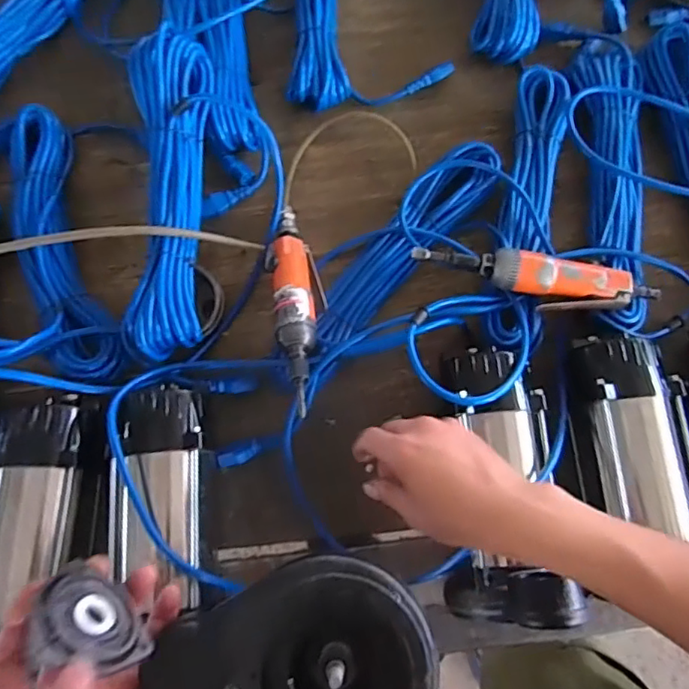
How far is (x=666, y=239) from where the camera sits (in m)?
0.656

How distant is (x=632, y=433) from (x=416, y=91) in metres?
0.474

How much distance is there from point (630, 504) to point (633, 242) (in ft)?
0.934

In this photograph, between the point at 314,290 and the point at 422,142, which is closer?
the point at 314,290

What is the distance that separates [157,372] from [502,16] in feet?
1.927

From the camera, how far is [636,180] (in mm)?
629

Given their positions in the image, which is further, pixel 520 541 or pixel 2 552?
pixel 2 552

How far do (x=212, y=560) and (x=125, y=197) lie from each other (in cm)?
43.6

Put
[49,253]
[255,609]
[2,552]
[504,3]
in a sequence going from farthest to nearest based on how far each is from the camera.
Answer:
[504,3]
[49,253]
[2,552]
[255,609]

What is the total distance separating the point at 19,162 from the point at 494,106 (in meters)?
0.574

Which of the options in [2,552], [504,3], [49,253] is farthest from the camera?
[504,3]

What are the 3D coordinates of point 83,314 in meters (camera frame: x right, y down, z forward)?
(-0.280, -0.034, 0.629)

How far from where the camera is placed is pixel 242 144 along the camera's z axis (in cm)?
68.0

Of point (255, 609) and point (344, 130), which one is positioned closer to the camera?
point (255, 609)

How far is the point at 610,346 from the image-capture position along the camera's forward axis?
1.770ft

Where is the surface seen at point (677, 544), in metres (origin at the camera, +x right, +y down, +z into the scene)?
(0.199, 0.118, 0.340)

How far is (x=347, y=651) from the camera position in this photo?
38.5 cm

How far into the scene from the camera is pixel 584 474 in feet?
1.861

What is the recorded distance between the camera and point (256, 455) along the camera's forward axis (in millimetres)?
599

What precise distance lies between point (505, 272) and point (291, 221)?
0.251 metres

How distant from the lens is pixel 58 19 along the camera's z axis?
74.3 cm

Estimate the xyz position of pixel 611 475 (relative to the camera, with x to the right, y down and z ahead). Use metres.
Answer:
(0.246, 0.119, 0.524)

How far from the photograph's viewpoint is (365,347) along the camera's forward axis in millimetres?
580
